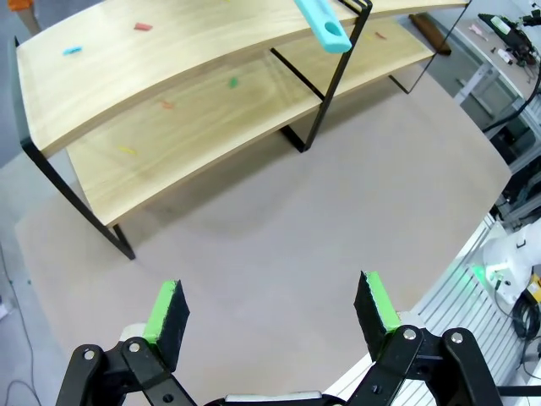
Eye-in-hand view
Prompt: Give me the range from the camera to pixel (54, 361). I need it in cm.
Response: 106.0

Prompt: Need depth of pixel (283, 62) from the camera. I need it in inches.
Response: 20.7

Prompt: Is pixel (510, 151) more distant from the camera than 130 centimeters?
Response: yes

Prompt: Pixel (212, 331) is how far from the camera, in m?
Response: 0.481

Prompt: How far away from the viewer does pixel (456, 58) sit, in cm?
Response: 260.2

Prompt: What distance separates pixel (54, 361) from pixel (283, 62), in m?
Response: 1.549

